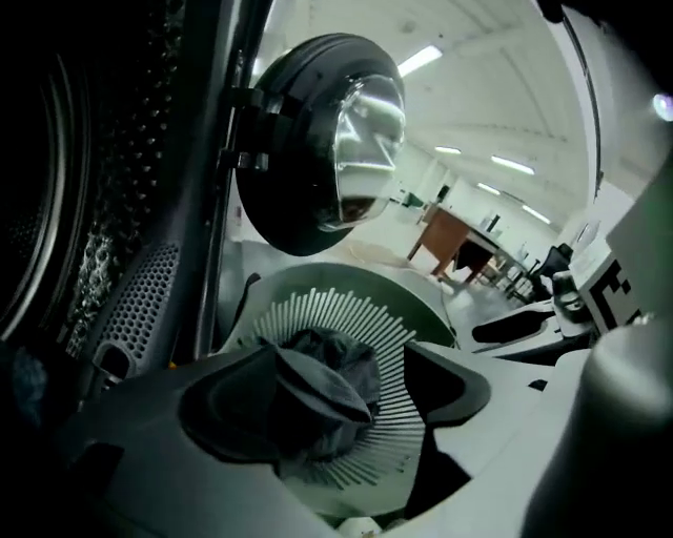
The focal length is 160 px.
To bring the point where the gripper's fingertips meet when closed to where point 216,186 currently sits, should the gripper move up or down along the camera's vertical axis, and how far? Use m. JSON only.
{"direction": "up", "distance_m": 0.145}

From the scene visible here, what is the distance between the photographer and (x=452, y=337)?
0.231 meters

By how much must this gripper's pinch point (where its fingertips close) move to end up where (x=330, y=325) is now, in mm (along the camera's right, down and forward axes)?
(-34, 89, 271)

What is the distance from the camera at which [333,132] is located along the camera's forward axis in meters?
0.156

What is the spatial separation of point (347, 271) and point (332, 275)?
0.028 metres

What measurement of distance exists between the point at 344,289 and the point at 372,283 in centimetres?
5.8

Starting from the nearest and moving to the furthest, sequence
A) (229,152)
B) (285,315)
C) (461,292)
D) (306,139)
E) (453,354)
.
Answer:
(453,354) → (229,152) → (306,139) → (285,315) → (461,292)

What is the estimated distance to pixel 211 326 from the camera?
0.156 metres

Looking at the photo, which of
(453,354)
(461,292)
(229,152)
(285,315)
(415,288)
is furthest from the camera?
(461,292)

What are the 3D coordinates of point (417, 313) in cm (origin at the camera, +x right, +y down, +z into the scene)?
(14.9, 8.9, 28.6)

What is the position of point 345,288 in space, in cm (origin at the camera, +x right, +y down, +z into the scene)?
(0.8, 4.1, 31.5)

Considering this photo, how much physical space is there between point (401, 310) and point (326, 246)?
0.242 metres

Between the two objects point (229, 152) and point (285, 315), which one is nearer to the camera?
point (229, 152)

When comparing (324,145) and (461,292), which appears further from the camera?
(461,292)

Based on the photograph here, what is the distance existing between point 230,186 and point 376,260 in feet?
3.637

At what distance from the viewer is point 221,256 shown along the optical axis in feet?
0.581

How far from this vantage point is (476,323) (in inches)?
31.09

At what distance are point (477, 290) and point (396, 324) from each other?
154.5 centimetres

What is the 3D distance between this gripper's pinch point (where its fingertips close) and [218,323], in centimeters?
18.1

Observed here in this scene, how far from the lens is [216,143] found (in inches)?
4.33

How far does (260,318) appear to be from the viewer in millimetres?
226

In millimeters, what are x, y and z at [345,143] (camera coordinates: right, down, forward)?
(5, -165, 179)

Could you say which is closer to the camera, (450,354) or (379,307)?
(450,354)

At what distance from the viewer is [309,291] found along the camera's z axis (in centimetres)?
29.4

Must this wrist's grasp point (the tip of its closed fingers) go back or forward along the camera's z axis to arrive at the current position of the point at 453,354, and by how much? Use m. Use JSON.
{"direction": "back", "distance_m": 0.039}

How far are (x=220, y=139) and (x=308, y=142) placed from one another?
97 mm

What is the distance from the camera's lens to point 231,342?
0.164 meters
